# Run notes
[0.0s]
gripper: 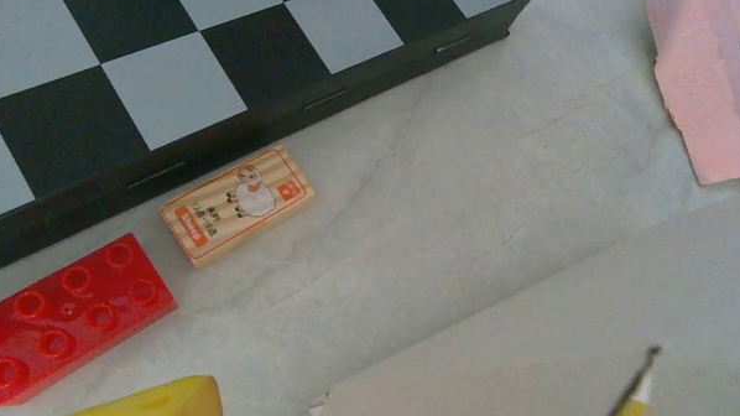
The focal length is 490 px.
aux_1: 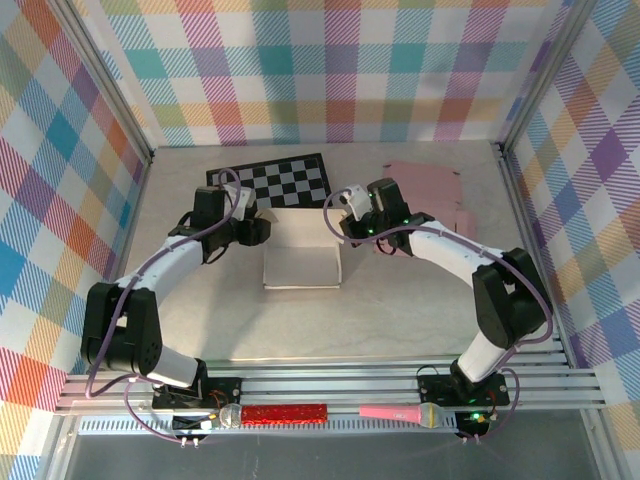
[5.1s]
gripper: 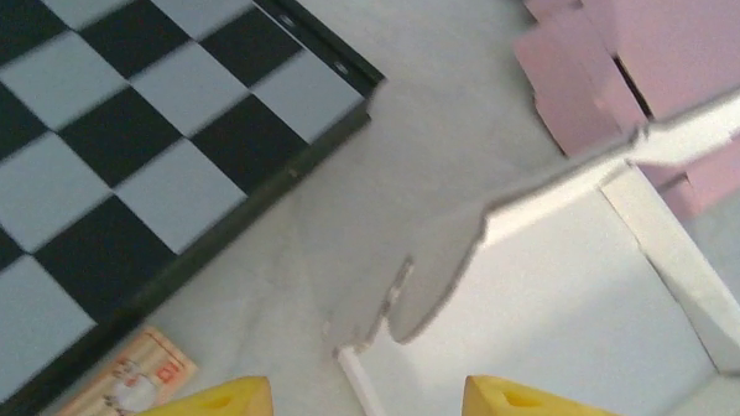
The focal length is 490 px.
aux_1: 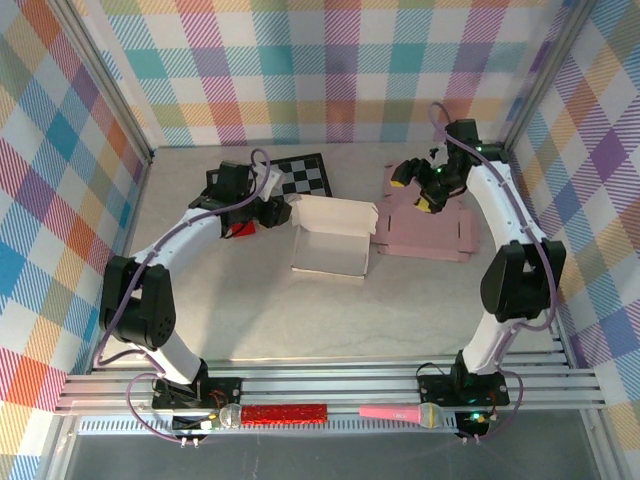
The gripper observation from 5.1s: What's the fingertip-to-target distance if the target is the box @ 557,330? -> About 20.5 cm straight-line.
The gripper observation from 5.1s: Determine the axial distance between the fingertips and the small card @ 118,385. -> Roughly 8.5 cm ahead of the tips.
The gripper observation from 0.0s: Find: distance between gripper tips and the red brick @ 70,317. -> Estimated at 12.9 cm.
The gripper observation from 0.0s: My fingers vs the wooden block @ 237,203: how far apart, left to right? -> My estimate is 5.4 cm left.
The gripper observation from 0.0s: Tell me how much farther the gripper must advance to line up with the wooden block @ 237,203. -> 11.8 cm in the pointing direction.
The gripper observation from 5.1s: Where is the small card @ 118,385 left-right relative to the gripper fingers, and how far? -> 10.5 cm left.
